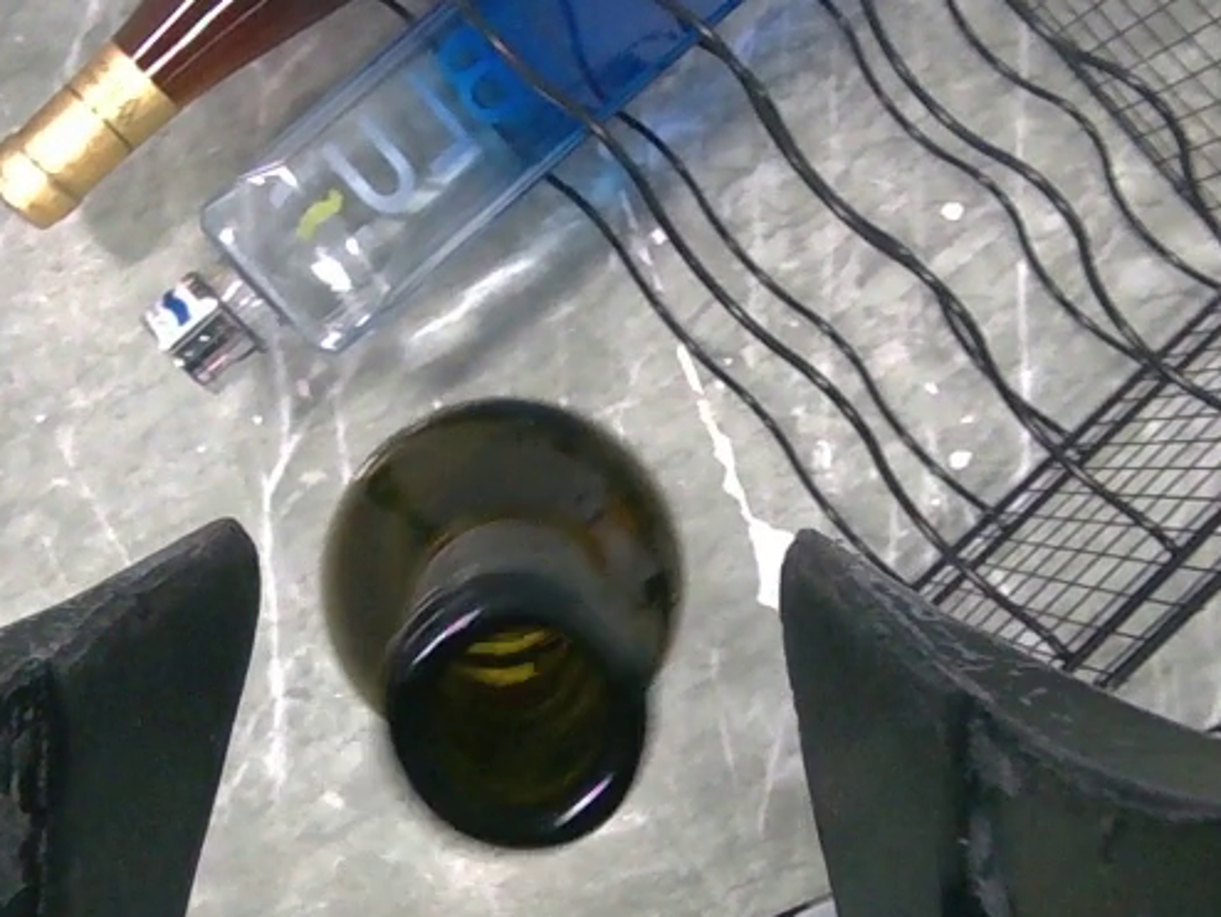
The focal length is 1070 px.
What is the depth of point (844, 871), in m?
0.114
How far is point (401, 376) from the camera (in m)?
0.394
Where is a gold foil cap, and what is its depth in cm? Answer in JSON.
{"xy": [107, 109], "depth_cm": 33.8}
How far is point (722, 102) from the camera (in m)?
0.402
